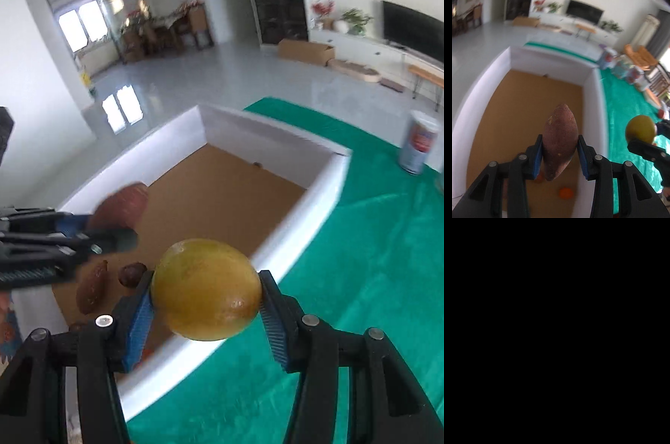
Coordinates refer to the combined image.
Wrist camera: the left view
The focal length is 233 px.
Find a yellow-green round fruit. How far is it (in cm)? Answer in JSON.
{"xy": [206, 289], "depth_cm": 9.4}
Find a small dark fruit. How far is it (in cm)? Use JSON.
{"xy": [132, 275], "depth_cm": 30.1}
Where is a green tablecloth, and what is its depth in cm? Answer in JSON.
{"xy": [391, 278], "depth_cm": 23.7}
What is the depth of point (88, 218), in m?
0.183
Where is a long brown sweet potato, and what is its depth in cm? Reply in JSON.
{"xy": [93, 287], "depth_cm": 30.1}
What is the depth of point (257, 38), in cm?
280.8
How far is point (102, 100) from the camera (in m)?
2.643
